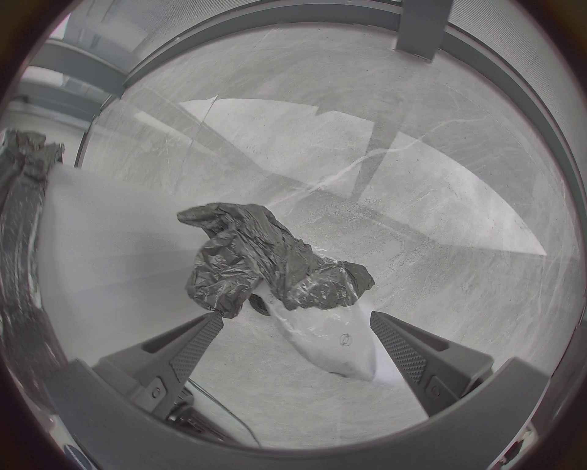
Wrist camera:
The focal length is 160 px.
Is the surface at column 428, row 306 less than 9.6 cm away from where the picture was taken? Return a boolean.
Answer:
false
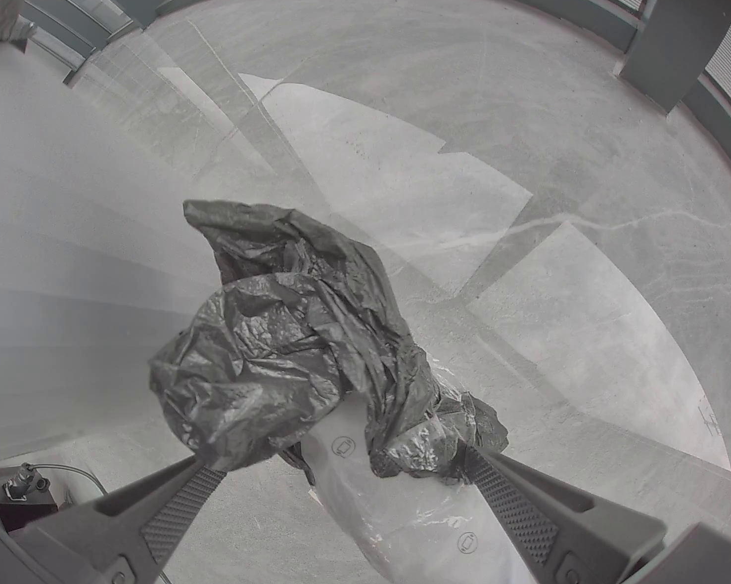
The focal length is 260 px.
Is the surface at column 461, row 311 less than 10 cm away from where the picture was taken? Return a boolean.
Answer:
false
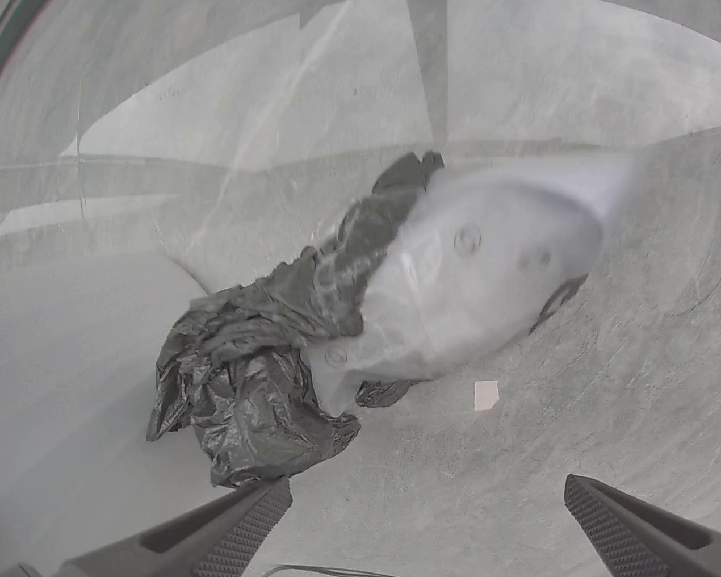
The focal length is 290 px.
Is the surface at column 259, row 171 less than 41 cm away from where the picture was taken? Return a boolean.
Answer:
true
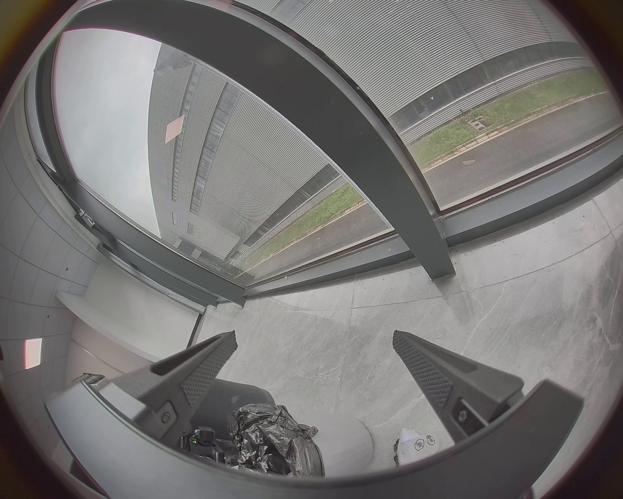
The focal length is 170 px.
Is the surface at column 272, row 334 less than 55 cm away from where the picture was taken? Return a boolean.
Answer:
false
